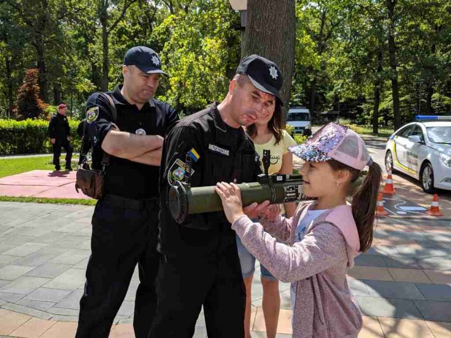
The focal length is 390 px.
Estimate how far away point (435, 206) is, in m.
6.809
